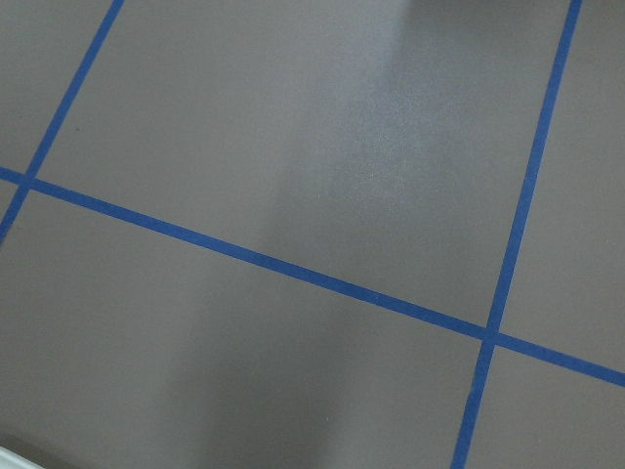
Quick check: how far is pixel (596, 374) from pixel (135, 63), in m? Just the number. 0.461
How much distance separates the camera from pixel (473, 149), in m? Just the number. 0.382
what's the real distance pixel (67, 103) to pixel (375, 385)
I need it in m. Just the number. 0.355
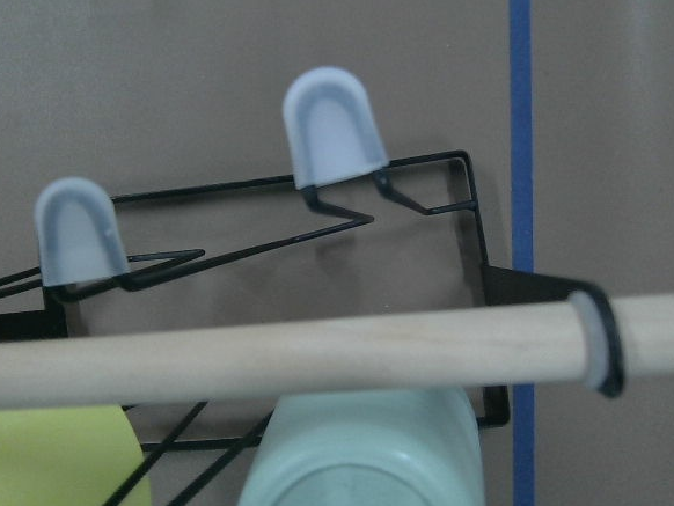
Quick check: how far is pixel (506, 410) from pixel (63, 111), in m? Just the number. 0.288
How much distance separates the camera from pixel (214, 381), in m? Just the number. 0.101
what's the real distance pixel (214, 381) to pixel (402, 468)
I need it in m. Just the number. 0.047
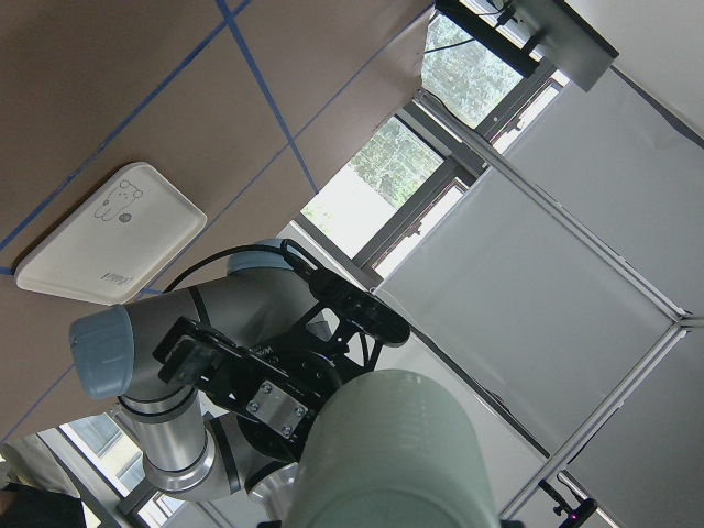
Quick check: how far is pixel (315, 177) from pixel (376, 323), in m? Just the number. 0.933
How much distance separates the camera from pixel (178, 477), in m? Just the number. 0.619
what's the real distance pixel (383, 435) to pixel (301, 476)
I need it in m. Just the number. 0.029
